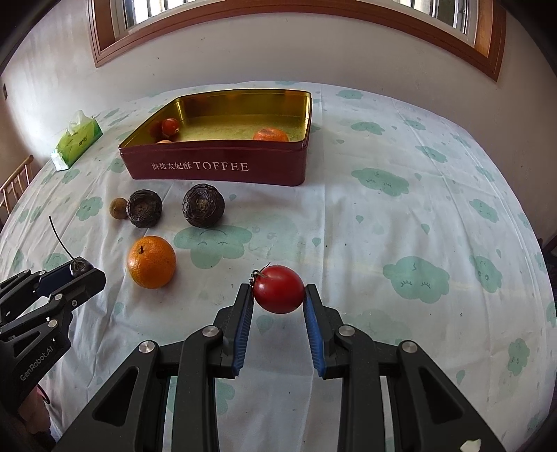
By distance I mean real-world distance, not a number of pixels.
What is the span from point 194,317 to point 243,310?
0.067 meters

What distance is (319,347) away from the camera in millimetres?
74

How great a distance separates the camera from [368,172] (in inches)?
9.02

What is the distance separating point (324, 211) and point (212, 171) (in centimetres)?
12.3

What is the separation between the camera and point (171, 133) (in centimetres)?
28.4

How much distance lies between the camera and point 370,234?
0.179 meters

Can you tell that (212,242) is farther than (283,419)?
Yes

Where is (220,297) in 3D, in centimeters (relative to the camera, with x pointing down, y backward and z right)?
(4.5, -14.9, -4.2)

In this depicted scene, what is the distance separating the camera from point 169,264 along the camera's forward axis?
143mm

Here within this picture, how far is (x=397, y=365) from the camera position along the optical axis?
0.062m

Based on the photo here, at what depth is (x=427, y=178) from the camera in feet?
0.753

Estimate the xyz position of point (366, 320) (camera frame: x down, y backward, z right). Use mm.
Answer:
(61, -136, 64)

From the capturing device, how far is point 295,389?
11.1 centimetres

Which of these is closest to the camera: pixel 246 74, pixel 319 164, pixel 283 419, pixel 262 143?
pixel 283 419

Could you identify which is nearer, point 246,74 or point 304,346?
point 304,346

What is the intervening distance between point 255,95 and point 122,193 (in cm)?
24.8

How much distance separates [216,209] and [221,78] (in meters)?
0.632

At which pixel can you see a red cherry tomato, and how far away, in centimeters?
[279,289], 10.7 centimeters
